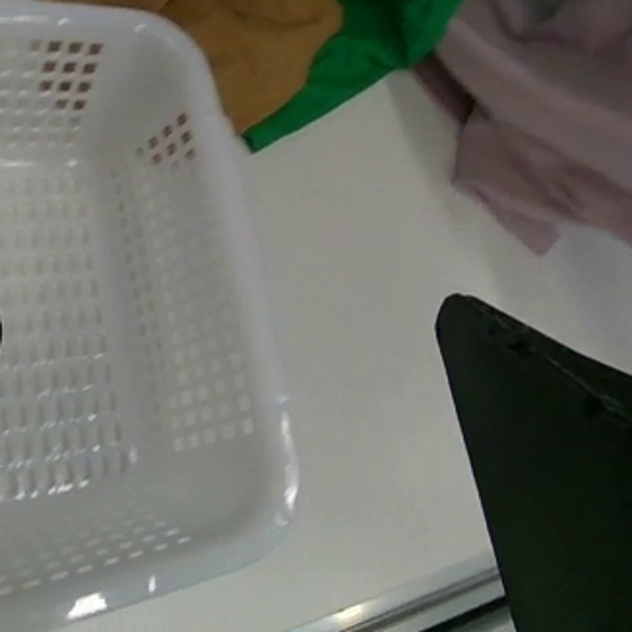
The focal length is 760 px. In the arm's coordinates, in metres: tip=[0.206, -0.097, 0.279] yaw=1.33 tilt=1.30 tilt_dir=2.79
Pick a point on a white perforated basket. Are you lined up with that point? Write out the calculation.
White perforated basket: pixel (194, 88)
Spot straight below the gripper: (15, 446)
Offset right in the image ~ 0.053 m
Offset up in the image ~ 0.169 m
Image right, in the arm's axes = (cos(yaw), sin(yaw)) = (cos(1.33), sin(1.33)) = (0.238, 0.971)
Image up, in the arm's axes = (-sin(yaw), cos(yaw)) = (-0.971, 0.238)
Move = offset right * image right + offset up * image up = 0.053 * (0.238, 0.971) + 0.169 * (-0.971, 0.238) = (-0.151, 0.092) m
New position = tip + move = (0.206, -0.097) + (-0.151, 0.092) = (0.055, -0.005) m
Distance to move = sqrt((-0.151)**2 + 0.092**2) = 0.177 m
Lined up (within 0.02 m)? 0.177 >= 0.02, so no
